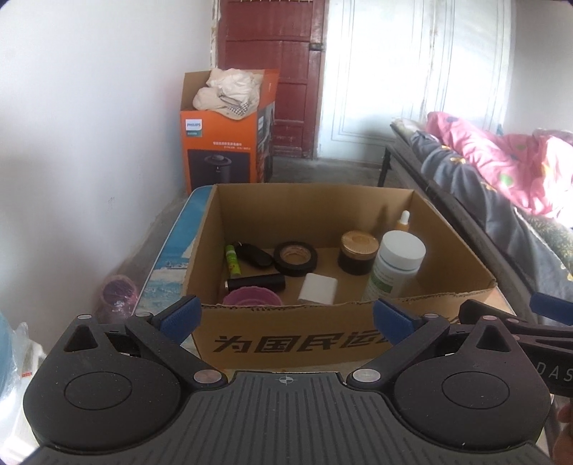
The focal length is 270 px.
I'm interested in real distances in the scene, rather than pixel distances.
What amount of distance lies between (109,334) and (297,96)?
202.4 cm

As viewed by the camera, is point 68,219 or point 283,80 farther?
point 283,80

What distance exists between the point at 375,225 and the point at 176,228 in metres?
0.339

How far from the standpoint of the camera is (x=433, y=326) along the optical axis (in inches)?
3.29

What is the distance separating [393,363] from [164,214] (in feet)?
4.663

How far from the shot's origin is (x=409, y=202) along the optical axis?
0.393 meters

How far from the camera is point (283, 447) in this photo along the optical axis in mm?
40

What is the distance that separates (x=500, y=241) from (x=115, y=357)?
2.066 ft

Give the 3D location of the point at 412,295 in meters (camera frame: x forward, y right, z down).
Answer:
(0.346, 0.175, 0.084)

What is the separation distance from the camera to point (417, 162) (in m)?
0.933

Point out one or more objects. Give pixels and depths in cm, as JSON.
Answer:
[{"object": "open cardboard box", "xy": [293, 343], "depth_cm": 22.4}, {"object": "green stick", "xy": [232, 258], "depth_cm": 37.4}, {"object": "black tape roll", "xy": [295, 258], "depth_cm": 38.6}, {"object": "black tube", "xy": [255, 282], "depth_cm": 32.9}, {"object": "brown-lidded jar", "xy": [358, 252], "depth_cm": 35.8}, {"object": "purple cup", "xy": [118, 296], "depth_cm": 77.5}]

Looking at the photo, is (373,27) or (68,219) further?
(373,27)

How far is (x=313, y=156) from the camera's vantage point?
6.720 ft

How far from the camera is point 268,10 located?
139.9cm

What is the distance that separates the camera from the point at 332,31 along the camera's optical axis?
4.842 feet

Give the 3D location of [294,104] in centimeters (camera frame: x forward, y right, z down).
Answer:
(183.2, 5.3, -97.9)

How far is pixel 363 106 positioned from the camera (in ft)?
5.895
